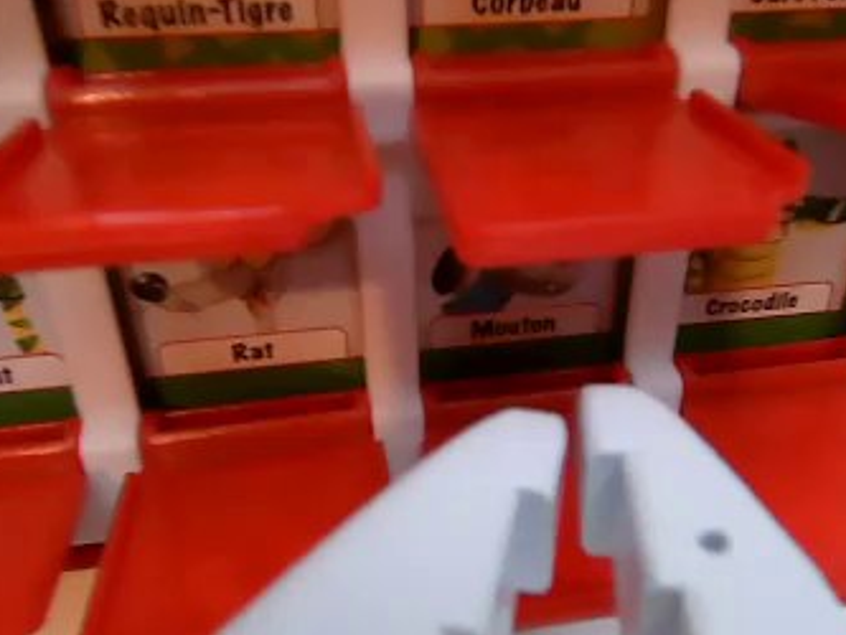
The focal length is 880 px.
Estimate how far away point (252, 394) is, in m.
0.11
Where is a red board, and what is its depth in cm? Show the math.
Position in the image: (562, 156)
Edge pixels: (429, 163), (787, 147)
Apparent size = √((787 - 429)² + (163 - 147)²) = 358 px
Real size ≈ 2.7 cm
Distance = focal length × real size / apparent size = 880 × 2.7 / 358 = 6.6 cm
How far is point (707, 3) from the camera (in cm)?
8.3
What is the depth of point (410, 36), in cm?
8.5
